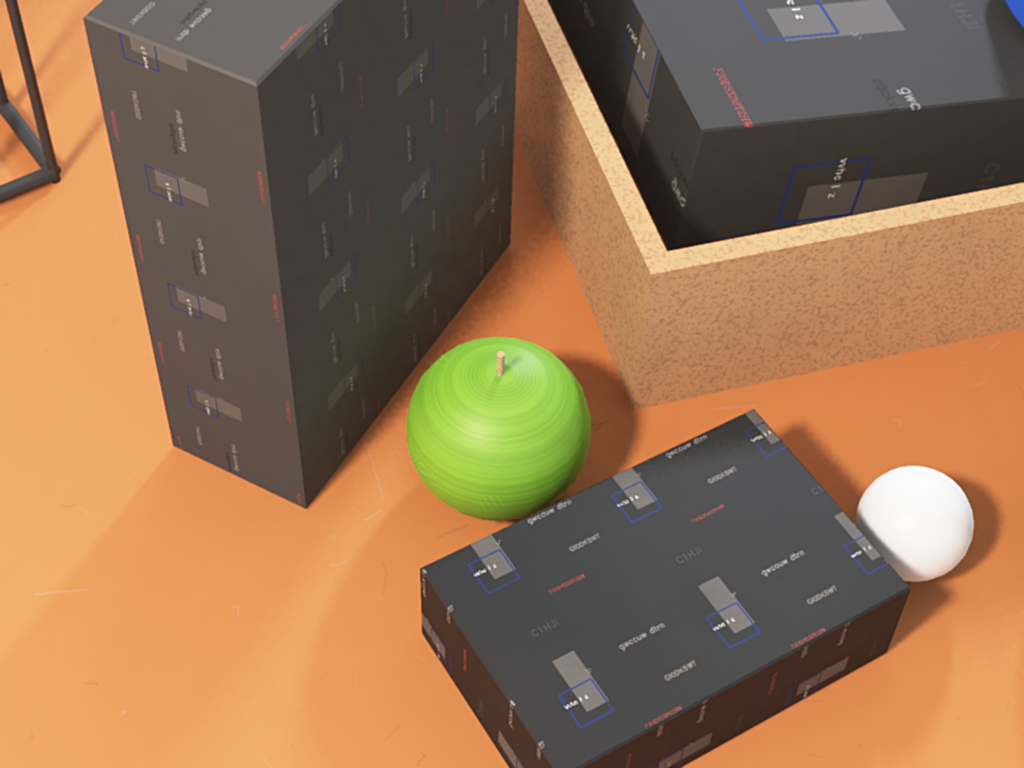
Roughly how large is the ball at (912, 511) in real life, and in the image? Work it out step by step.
True size ≈ 3.9 cm
Edge pixels: (881, 476), (957, 563)
Size in the image = √((957 − 881)² + (563 − 476)²) = 116 px
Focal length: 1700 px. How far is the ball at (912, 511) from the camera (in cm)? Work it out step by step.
Depth = focal length × true size / size in the image = 1700 × 3.9 / 116 = 57.2 cm
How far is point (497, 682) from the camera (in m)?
0.521
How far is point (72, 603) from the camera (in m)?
0.584
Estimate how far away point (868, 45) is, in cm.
67.2
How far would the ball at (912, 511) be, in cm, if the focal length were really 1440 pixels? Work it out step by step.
Depth = focal length × true size / size in the image = 1440 × 3.9 / 116 = 48.4 cm
